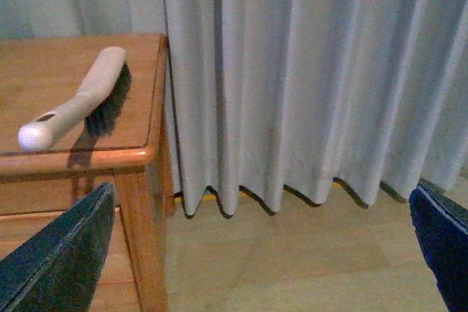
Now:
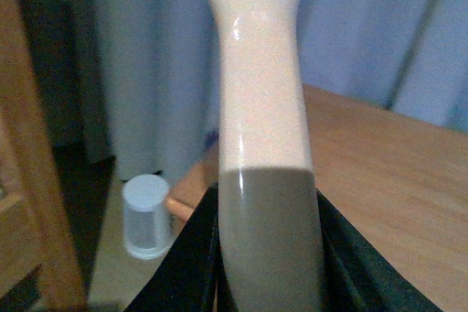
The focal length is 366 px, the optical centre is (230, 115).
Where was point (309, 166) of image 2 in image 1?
moved
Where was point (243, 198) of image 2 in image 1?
moved
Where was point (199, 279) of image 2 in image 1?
on the gripper
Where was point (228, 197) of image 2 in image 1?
moved
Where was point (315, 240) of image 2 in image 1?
on the gripper
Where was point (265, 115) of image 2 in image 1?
out of view
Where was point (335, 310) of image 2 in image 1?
on the gripper
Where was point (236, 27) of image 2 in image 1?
out of view
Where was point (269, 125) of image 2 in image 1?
out of view
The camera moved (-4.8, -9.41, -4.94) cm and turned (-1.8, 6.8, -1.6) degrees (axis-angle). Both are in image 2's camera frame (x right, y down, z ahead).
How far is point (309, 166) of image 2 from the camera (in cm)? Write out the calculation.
In image 1: it moved, so can't triangulate
Estimated depth: about 8.6 cm
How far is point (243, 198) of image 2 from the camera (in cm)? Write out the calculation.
In image 1: it moved, so can't triangulate
Estimated depth: about 8.0 cm
